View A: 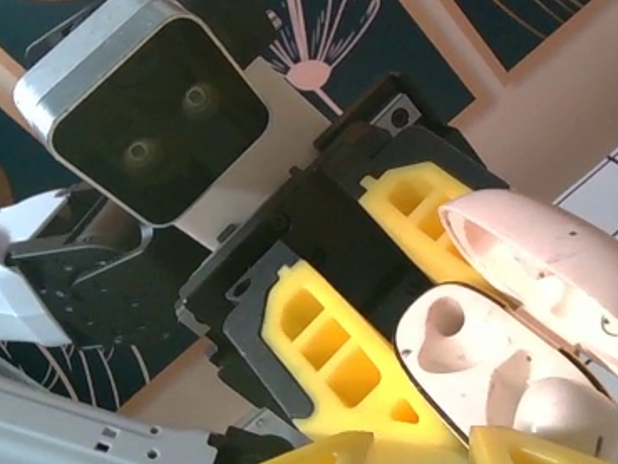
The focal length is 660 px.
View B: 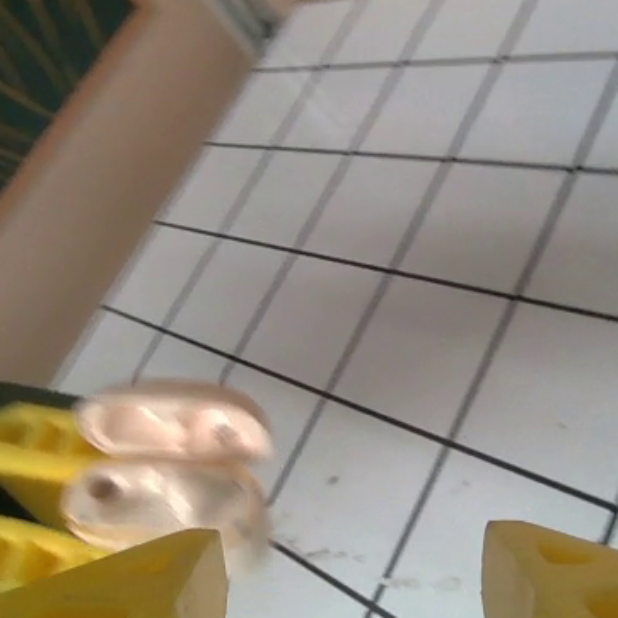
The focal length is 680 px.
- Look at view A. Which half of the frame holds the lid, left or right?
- Right
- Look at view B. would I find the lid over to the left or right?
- Left
